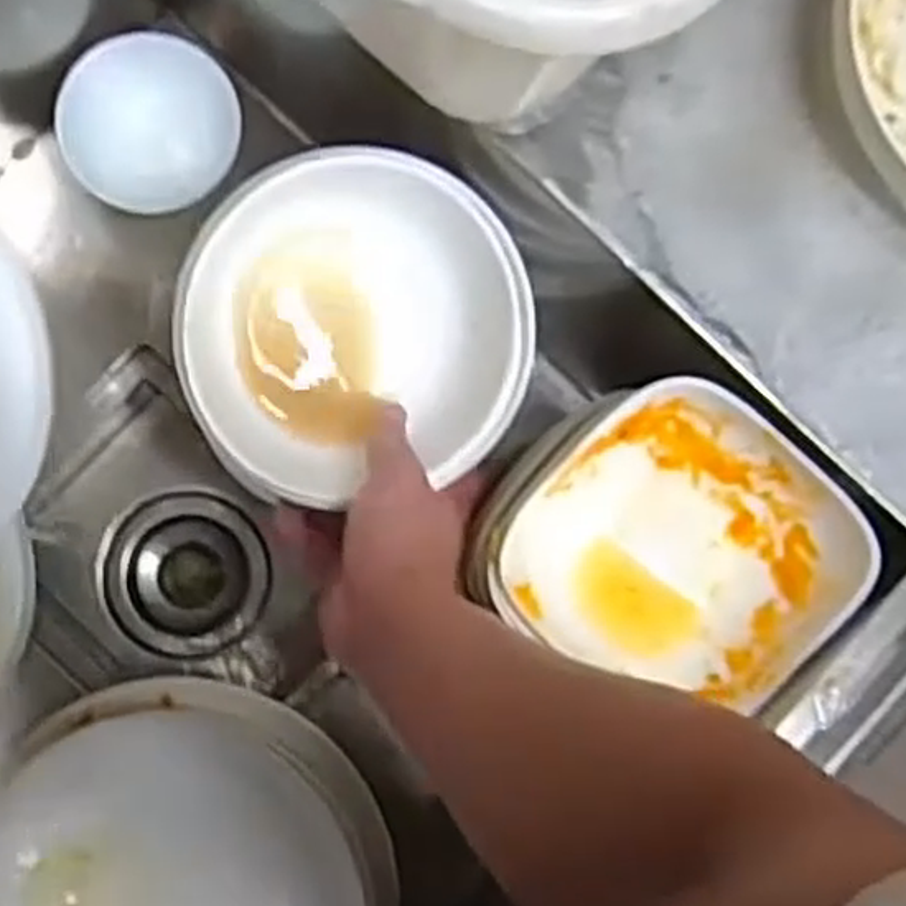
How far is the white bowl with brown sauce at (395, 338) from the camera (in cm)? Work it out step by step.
Edges: (171, 329), (537, 329)
True span ≈ 19.8 cm
Span in the image = 537 − 171 = 366 px
Focal length ≈ 1150 px
Depth = focal length × true span ÷ span in the image = 1150 × 19.8 ÷ 366 = 62.2 cm
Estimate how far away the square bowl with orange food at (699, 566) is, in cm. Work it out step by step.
Edges: (543, 445), (800, 670)
True span ≈ 17.0 cm
Span in the image = √((800 − 543)² + (670 − 445)²) = 342 px
Depth = focal length × true span ÷ span in the image = 1150 × 17.0 ÷ 342 = 57.2 cm
